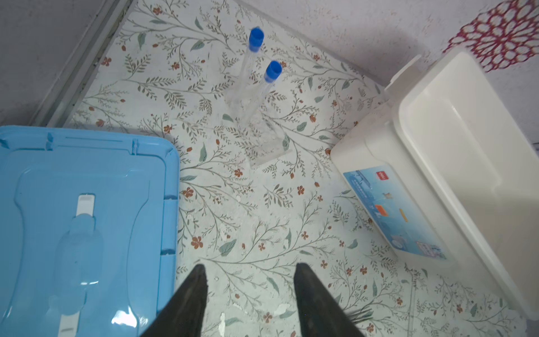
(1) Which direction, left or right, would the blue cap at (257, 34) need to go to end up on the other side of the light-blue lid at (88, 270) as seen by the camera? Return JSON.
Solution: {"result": "left"}
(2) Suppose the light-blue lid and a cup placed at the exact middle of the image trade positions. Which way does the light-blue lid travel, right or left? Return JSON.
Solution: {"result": "right"}
